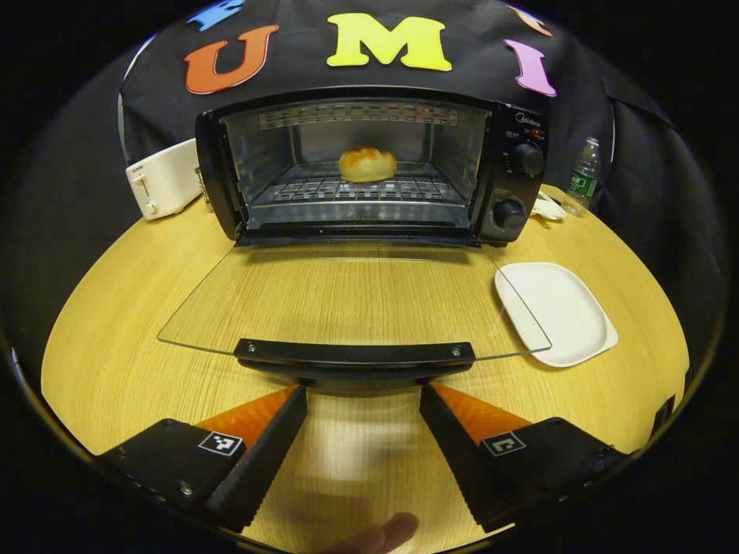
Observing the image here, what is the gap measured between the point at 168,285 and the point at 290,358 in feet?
0.76

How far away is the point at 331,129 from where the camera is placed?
34.2 centimetres

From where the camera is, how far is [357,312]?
201mm

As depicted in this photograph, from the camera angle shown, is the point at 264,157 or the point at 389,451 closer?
the point at 389,451

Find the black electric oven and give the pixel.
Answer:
(371,166)

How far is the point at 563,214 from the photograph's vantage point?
32.3 centimetres

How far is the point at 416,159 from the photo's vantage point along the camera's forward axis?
0.37 meters

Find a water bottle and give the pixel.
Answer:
(583, 175)

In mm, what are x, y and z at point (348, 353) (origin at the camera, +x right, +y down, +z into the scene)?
(-11, 46, 124)

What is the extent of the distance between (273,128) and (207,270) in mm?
234

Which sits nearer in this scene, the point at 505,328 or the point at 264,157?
the point at 505,328

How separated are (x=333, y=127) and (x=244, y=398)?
0.43m

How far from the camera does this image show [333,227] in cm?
24.2

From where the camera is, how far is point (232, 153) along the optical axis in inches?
7.47

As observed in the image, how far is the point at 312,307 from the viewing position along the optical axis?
0.674ft

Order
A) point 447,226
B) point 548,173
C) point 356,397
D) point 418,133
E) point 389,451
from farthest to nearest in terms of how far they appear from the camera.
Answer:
point 548,173
point 418,133
point 447,226
point 356,397
point 389,451

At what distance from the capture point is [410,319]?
0.638 ft

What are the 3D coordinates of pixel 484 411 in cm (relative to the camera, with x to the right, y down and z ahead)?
(5.8, 7.6, 9.6)

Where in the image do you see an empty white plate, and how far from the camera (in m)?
(556, 311), 0.187 m

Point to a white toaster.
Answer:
(162, 178)

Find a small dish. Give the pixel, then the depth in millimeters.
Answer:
(546, 206), 339 millimeters

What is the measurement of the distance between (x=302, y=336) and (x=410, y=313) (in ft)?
0.29
